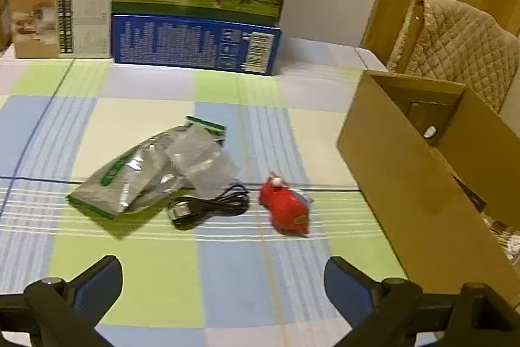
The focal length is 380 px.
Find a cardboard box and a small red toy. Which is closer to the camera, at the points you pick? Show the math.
Cardboard box: pixel (444, 245), depth ≈ 31.6 cm
Small red toy: pixel (288, 209), depth ≈ 38.3 cm
Comparison: 31.6 < 38.3
Closer: cardboard box
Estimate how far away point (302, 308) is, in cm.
33.8
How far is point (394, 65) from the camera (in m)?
0.830
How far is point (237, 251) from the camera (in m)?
0.378
